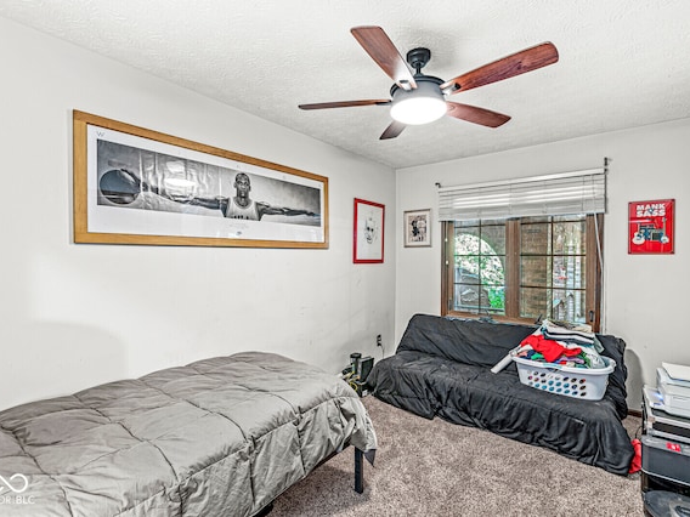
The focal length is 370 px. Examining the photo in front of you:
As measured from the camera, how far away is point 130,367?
7.22 ft

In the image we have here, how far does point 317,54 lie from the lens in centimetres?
200

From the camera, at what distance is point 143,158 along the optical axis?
7.41ft

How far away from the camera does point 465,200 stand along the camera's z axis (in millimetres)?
4013

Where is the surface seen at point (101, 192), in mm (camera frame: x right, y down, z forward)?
(-1338, -364, 2087)

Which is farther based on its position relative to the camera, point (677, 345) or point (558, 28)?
point (677, 345)

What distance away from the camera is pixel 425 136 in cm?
333

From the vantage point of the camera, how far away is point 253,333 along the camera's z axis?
292 cm

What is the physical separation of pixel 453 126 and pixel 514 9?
1482mm

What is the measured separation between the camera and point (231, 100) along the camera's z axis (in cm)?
263

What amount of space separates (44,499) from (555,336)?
314 centimetres

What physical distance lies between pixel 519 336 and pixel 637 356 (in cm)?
94

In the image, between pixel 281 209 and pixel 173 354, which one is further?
pixel 281 209

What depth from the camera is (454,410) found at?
9.73 ft

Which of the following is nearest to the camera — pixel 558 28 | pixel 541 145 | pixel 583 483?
pixel 558 28

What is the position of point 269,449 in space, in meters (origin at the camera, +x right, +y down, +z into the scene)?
(-0.33, 0.83, 1.63)

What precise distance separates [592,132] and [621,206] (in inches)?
27.2

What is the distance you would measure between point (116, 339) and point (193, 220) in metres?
0.85

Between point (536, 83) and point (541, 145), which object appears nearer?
point (536, 83)

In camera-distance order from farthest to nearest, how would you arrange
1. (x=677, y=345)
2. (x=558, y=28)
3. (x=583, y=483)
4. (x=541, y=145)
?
(x=541, y=145) → (x=677, y=345) → (x=583, y=483) → (x=558, y=28)

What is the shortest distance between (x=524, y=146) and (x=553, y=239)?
95cm

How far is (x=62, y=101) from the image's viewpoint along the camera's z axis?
1.95m

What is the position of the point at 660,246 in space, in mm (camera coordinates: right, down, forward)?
(2562, -93, 2985)
